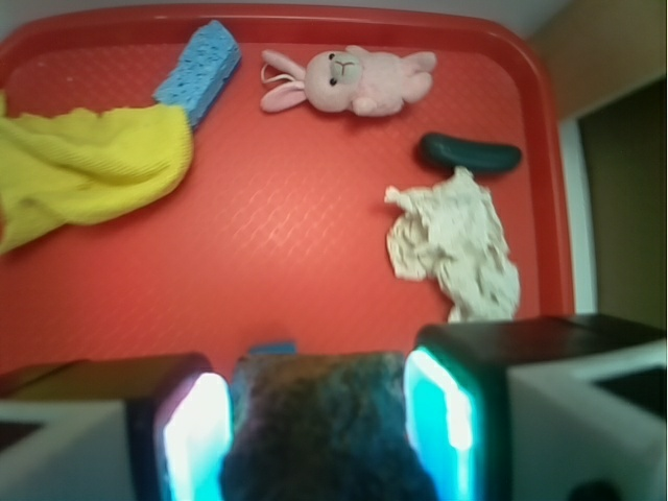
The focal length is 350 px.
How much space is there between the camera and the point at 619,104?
0.22 metres

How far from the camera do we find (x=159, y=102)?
0.20 m

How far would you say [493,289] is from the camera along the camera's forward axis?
0.674ft

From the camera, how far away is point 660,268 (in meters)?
0.20

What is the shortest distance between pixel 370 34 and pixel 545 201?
0.540 feet

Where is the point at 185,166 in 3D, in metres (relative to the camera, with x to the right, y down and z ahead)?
(-0.077, -0.052, 0.198)

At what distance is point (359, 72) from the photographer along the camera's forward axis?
0.20 m

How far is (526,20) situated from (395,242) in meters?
0.18

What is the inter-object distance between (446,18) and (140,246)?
249 millimetres

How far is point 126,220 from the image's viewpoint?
207 millimetres

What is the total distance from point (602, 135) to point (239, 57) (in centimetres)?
26.3

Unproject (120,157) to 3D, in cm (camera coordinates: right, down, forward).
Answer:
(-11.0, -5.5, 18.8)

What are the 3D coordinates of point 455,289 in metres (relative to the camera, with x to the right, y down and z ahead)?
(0.084, 0.021, 0.208)

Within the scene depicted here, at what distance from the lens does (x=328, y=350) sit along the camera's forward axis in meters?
0.22

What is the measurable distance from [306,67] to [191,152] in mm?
96

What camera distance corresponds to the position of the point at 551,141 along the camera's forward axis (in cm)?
22.6

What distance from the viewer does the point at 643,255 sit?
0.698 ft

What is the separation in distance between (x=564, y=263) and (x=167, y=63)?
0.29 metres
